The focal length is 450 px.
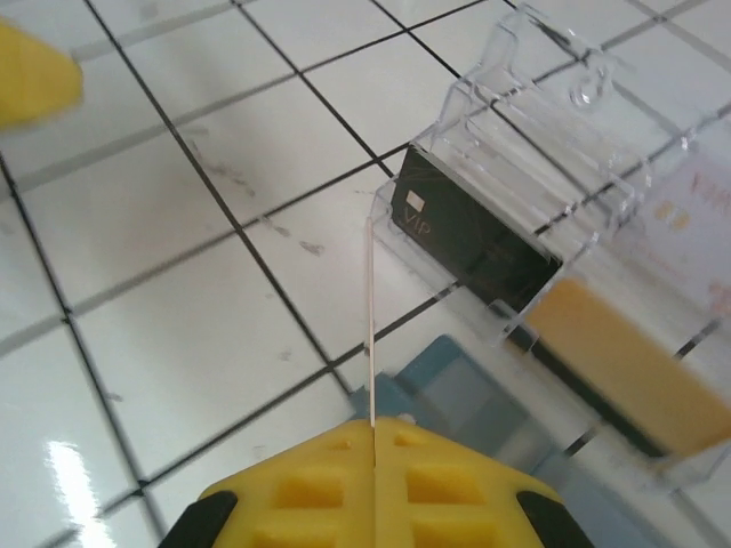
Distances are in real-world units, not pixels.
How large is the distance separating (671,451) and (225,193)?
26.7 centimetres

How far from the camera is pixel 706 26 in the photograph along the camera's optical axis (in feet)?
1.25

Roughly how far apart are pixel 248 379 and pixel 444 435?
0.10 metres

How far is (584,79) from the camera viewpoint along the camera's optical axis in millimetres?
342

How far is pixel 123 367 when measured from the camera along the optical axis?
224mm

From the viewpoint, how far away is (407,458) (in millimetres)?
73

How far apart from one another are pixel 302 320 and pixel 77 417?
0.12 meters

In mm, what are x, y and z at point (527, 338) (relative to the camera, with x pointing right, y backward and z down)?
(79, -221, 29)

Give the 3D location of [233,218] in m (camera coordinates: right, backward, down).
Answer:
(-0.078, -0.268, -0.036)

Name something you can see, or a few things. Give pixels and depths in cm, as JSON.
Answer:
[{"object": "holder", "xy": [573, 379], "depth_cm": 21.4}]

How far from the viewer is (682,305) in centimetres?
25.4

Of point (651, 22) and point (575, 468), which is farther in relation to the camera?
point (651, 22)

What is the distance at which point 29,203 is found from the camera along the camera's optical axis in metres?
0.27

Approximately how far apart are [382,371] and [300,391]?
0.04m

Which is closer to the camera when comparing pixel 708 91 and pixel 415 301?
pixel 415 301

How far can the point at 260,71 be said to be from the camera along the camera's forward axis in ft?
1.08

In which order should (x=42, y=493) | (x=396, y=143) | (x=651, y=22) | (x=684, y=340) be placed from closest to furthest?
1. (x=42, y=493)
2. (x=684, y=340)
3. (x=396, y=143)
4. (x=651, y=22)

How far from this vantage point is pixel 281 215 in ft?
0.89
